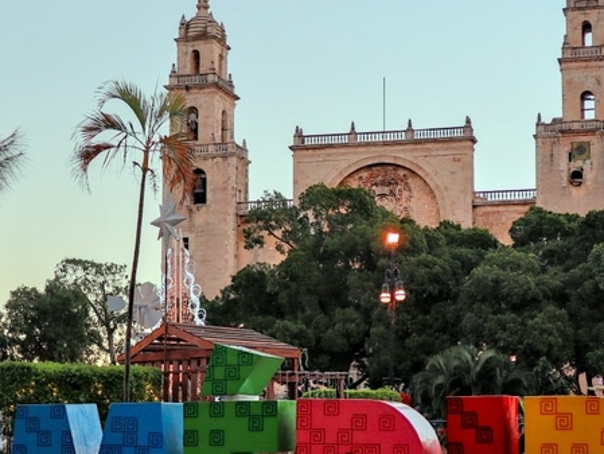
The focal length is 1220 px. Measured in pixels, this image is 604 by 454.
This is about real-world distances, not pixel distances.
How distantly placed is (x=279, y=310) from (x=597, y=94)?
77.8 ft

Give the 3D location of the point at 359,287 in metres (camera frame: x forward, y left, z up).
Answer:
(48.93, -2.31, -2.42)

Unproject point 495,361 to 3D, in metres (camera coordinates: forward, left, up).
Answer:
(36.52, -5.85, -4.06)

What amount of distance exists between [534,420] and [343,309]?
40.5 metres

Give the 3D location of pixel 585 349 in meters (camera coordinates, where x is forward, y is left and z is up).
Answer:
(42.30, -10.00, -4.30)

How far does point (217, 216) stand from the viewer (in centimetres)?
7008

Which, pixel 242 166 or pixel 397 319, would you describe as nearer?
pixel 397 319

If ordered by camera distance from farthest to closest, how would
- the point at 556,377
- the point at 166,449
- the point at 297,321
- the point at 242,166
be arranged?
the point at 242,166 → the point at 297,321 → the point at 556,377 → the point at 166,449

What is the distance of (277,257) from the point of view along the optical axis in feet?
231

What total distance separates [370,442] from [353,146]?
63.2 meters

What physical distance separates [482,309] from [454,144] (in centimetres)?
2663

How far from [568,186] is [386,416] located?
2269 inches

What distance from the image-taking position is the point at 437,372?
117 feet

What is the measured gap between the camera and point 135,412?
948 centimetres

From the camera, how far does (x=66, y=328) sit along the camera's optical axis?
60599mm

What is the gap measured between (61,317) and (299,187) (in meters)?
17.5

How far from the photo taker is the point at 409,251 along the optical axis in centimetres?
4915

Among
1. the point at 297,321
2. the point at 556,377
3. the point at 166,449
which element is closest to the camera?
the point at 166,449

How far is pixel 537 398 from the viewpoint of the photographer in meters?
8.59

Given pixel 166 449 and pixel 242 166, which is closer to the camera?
pixel 166 449

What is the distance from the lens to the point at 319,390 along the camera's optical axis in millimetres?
25468

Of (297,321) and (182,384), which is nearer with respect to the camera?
(182,384)

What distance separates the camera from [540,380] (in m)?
40.7
